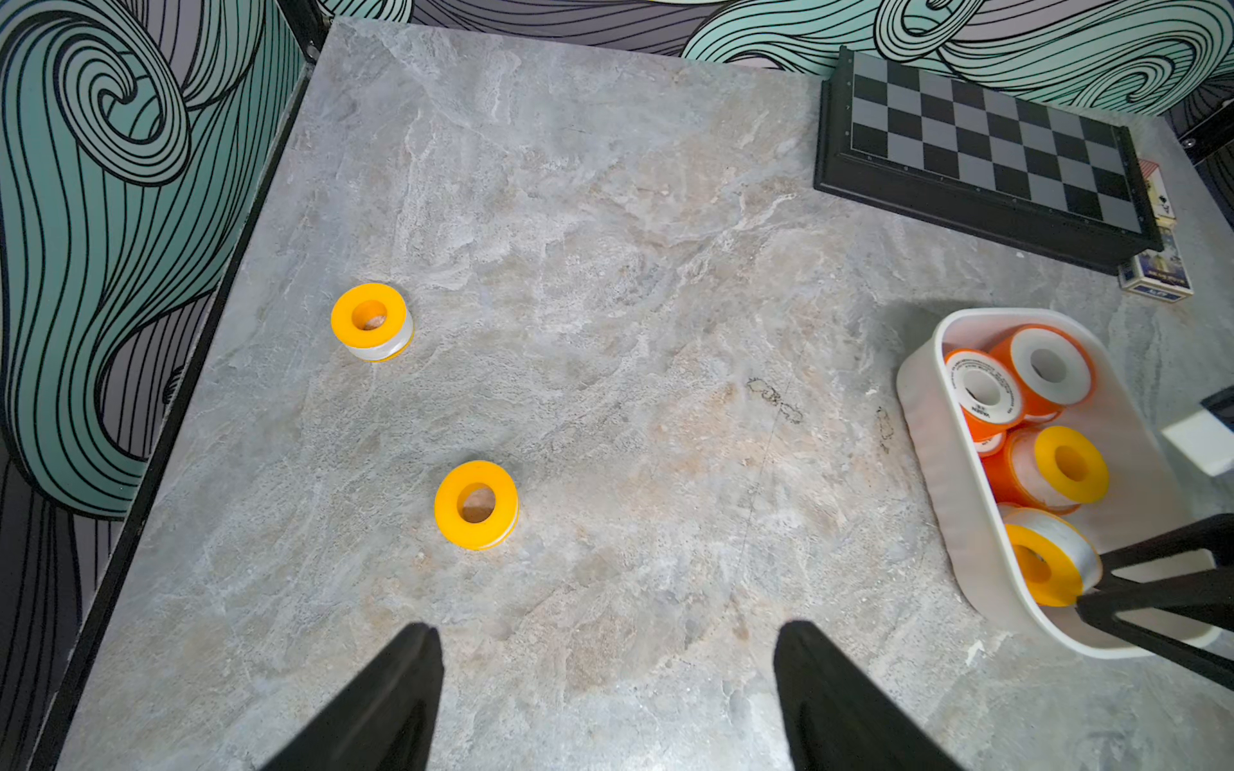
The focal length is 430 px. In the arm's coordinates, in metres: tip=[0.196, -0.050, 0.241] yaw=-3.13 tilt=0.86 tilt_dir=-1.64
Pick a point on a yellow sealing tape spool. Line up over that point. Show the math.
Yellow sealing tape spool: at (477, 475)
Where the gripper would land: (580, 596)
Error right in the image ≈ -0.080 m
Error up in the image ≈ 0.081 m
Image right, in the arm's axes = (cos(yaw), sin(yaw)) = (cos(-3.13), sin(-3.13)) = (-1.000, -0.012)
Image up, in the arm's axes = (-sin(yaw), cos(yaw)) = (0.012, -1.000)
Move = error right × image right + error up × image up = -0.080 × (-1.000, -0.012) + 0.081 × (0.012, -1.000) = (0.081, -0.080) m
New position = tip + move = (0.196, -0.050) + (0.081, -0.080) = (0.277, -0.130) m
Length of the move = √(0.081² + (-0.080)²) = 0.114 m
Lined up to begin with (within 0.02 m)? 0.114 ≥ 0.02, so no
